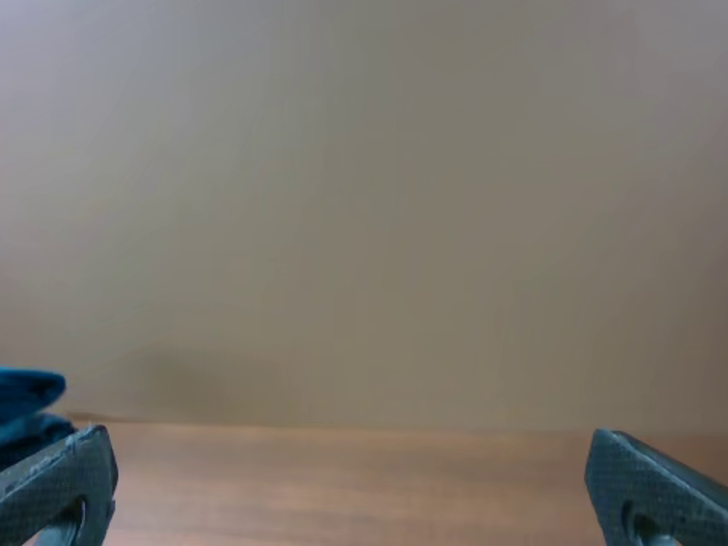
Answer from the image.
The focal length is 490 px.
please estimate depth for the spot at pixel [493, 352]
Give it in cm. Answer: 61.2cm.
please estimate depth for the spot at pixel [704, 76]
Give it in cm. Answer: 48.5cm.
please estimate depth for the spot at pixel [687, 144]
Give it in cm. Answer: 50.3cm.
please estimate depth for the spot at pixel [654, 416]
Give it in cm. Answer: 58.0cm.
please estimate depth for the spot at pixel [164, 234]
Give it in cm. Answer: 69.4cm.
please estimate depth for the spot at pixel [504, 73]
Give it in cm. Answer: 53.1cm.
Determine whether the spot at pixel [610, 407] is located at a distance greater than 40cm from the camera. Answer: Yes.
